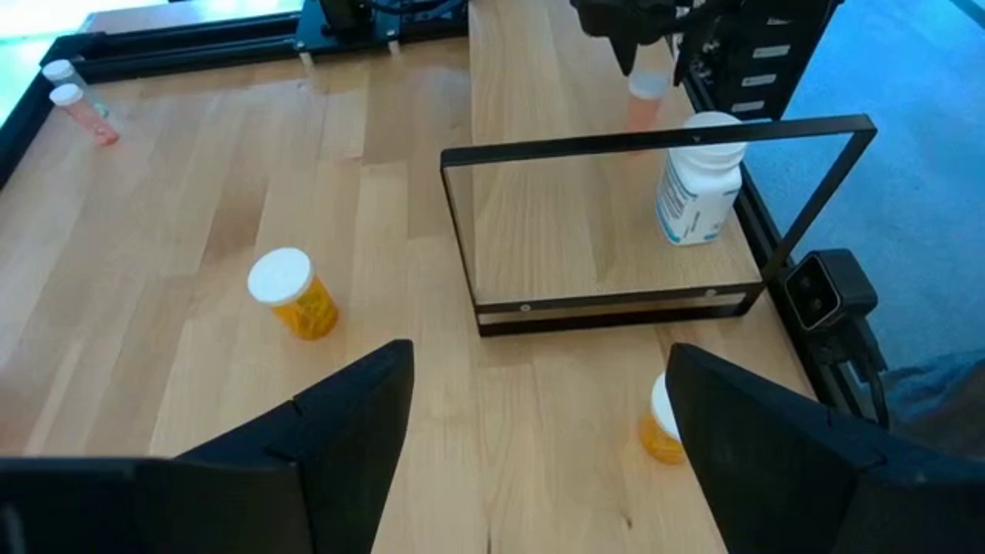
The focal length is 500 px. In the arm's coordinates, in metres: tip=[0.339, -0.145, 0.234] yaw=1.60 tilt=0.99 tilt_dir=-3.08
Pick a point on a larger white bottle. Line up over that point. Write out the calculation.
Larger white bottle: at (702, 176)
Spot straight below the gripper: (535, 548)
Gap right in the picture: about 0.111 m
Gap up in the picture: about 0.187 m
Picture right, in the arm's axes = (cos(yaw), sin(yaw)) = (cos(1.60), sin(1.60)) = (-0.029, 1.000)
Picture up, in the arm's axes = (-sin(yaw), cos(yaw)) = (-1.000, -0.029)
Move = gap right * picture right + gap up * picture up = 0.111 * (-0.029, 1.000) + 0.187 * (-1.000, -0.029) = (-0.190, 0.106) m
Goal = tip + move = (0.339, -0.145) + (-0.190, 0.106) = (0.149, -0.039) m
Distance to move = sqrt((-0.190)^2 + 0.106^2) = 0.218 m
Already lined up (within 0.02 m)? 0.218 >= 0.02, so no
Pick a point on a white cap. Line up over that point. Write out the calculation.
White cap: at (282, 274)
Spot straight below the gripper: (535, 548)
Gap right in the picture: about -0.170 m
Gap up in the picture: about 0.161 m
Picture right, in the arm's axes = (cos(yaw), sin(yaw)) = (cos(1.60), sin(1.60)) = (-0.029, 1.000)
Picture up, in the arm's axes = (-sin(yaw), cos(yaw)) = (-1.000, -0.029)
Move = gap right * picture right + gap up * picture up = -0.170 * (-0.029, 1.000) + 0.161 * (-1.000, -0.029) = (-0.156, -0.175) m
Goal = tip + move = (0.339, -0.145) + (-0.156, -0.175) = (0.183, -0.320) m
Distance to move = sqrt((-0.156)^2 + (-0.175)^2) = 0.234 m
Already lined up (within 0.02 m)? 0.234 >= 0.02, so no
